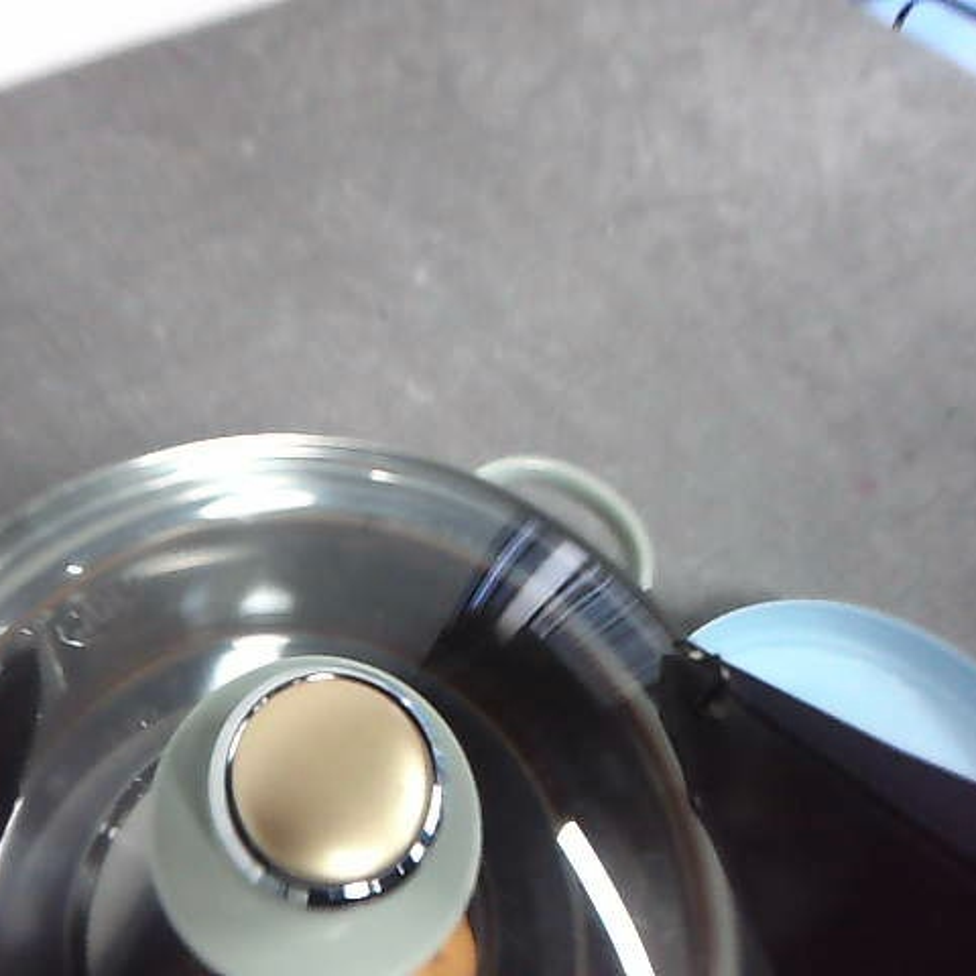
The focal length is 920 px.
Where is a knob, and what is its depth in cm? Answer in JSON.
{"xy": [324, 781], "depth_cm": 17.9}
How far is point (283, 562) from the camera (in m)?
0.295
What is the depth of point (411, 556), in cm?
29.7
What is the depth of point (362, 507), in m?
0.296
